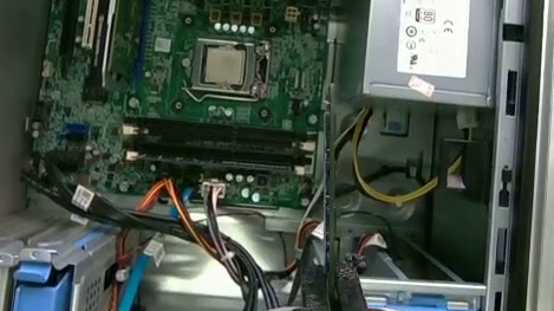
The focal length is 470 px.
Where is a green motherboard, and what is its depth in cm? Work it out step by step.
Location: (188, 47)
Edges: (47, 41), (324, 76)
Apparent size = √((324 − 47)² + (76 − 41)²) = 279 px
True size ≈ 24.3 cm
Depth = focal length × true size ÷ apparent size = 470 × 24.3 ÷ 279 = 40.9 cm
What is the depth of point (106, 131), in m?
0.402
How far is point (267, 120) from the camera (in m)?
0.414
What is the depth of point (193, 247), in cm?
41.9
